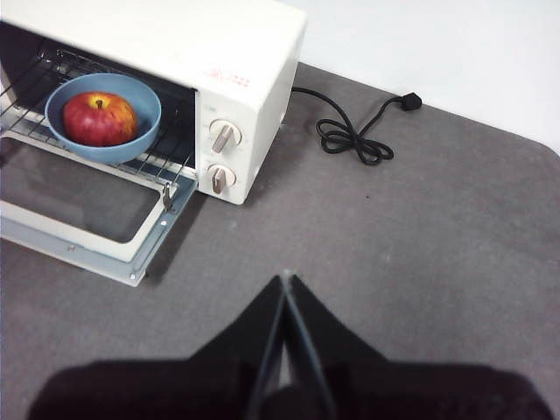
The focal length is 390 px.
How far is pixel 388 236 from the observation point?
58.9 centimetres

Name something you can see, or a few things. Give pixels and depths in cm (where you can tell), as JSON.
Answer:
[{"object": "black cord", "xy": [354, 136]}, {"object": "bowl", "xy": [140, 132], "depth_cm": 47.6}, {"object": "apple", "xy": [98, 119], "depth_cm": 41.7}]

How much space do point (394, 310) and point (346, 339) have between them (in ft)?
1.523

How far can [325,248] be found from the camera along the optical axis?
55.6 centimetres

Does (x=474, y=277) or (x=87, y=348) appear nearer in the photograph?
(x=87, y=348)

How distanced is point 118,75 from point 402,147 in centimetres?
47.5

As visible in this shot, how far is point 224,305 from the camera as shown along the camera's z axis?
481 millimetres

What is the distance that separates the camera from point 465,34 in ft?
2.204

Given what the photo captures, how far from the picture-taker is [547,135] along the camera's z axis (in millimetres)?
779

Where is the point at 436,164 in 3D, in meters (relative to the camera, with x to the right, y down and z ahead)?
(0.263, -0.078, 0.699)

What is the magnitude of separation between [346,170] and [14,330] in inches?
19.35

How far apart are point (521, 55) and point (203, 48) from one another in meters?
0.557

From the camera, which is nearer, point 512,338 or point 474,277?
point 512,338

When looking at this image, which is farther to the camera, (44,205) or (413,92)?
(413,92)

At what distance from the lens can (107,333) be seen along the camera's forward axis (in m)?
0.437

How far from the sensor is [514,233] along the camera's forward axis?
642mm

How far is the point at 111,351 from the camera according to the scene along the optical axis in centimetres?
42.7

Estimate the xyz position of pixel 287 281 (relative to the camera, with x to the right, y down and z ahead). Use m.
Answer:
(0.000, 0.022, 0.121)
